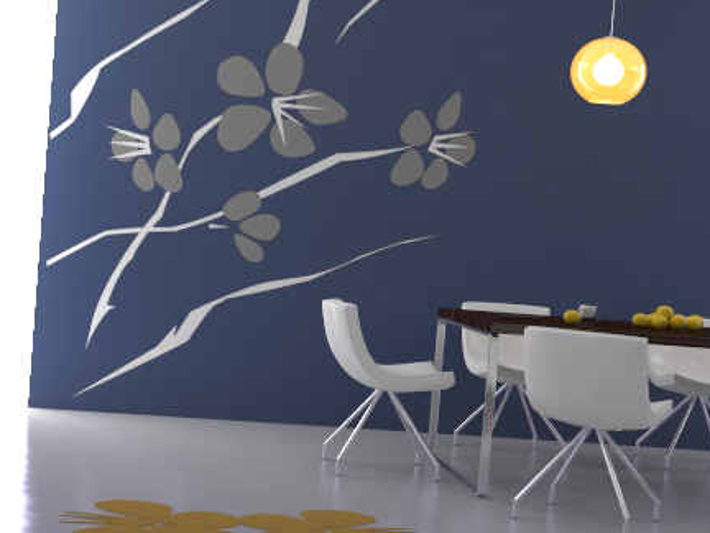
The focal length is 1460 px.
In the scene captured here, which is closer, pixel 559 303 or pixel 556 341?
pixel 556 341

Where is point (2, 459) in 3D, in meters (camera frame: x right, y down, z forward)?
(-1.58, 0.86, 6.44)

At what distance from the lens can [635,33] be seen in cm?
871

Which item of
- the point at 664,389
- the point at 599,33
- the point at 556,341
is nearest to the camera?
the point at 556,341

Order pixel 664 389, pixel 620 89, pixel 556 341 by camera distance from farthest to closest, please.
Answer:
1. pixel 664 389
2. pixel 620 89
3. pixel 556 341

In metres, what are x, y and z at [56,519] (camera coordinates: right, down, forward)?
(-1.09, 0.92, 5.28)

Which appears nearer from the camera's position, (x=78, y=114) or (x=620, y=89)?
(x=620, y=89)

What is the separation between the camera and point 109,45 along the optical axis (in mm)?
8241

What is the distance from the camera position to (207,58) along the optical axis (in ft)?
27.3

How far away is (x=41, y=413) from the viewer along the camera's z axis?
8038mm

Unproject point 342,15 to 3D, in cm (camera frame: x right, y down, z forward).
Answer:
(-7, -145, 845)

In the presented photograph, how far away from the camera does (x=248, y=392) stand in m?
8.43

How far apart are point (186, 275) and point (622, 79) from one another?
2.79 m

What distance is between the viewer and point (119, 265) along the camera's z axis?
27.2ft

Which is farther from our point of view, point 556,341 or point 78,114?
point 78,114

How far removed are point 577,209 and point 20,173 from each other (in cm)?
329

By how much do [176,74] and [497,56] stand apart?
188cm

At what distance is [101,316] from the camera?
8.28m

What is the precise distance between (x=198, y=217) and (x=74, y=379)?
3.81 ft

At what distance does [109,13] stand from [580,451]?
3655 mm

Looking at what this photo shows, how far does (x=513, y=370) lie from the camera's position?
25.3ft

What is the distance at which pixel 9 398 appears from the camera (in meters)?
8.51

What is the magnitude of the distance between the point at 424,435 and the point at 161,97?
247 centimetres
